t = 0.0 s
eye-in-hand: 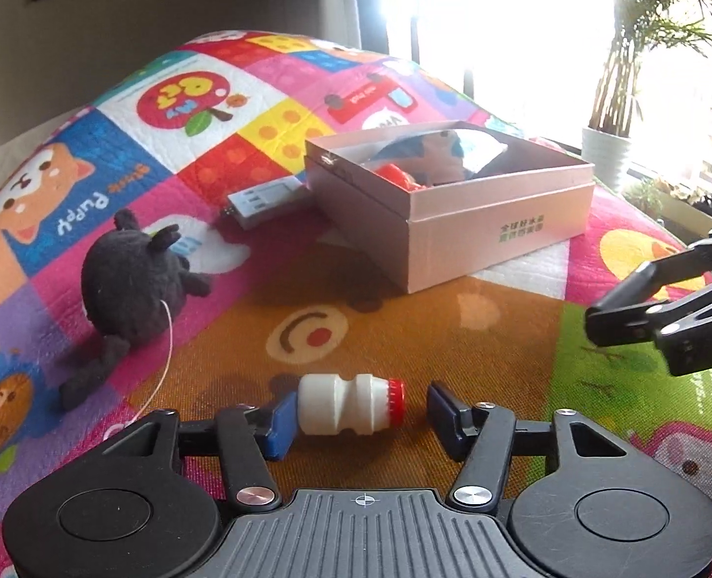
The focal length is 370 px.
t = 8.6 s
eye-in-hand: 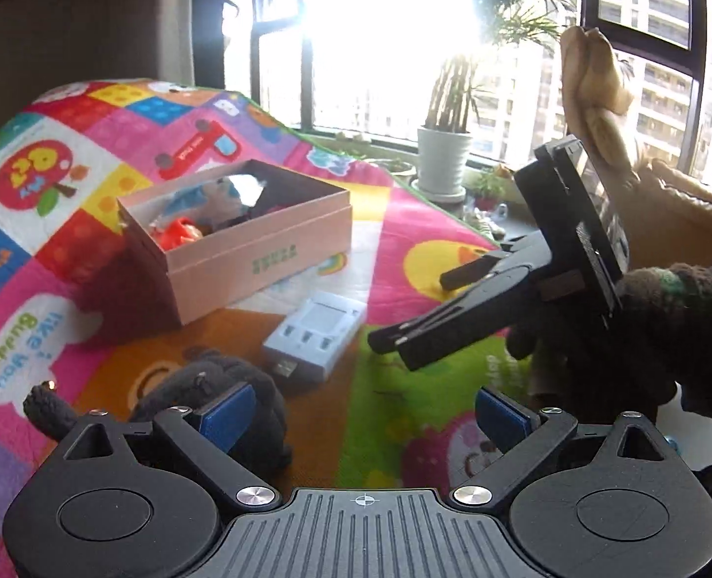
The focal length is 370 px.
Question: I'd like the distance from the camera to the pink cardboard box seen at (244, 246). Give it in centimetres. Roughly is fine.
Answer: 30 centimeters

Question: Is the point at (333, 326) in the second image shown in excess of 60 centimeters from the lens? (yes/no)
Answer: no

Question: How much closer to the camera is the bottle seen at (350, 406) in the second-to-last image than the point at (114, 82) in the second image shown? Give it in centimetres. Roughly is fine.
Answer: 39 centimeters

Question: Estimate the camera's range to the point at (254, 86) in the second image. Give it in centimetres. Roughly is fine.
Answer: 296 centimeters

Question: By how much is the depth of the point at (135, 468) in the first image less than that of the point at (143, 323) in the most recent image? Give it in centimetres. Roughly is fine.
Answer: 23 centimeters

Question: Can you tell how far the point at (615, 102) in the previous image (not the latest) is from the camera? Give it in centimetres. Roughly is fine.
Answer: 128 centimeters

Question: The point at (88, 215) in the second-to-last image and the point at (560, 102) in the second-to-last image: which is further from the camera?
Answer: the point at (560, 102) in the second-to-last image

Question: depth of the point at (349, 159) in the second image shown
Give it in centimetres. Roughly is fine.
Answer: 69 centimeters

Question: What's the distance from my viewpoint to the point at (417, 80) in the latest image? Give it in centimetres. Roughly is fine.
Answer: 226 centimeters

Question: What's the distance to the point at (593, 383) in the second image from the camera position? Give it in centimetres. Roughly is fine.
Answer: 19 centimeters

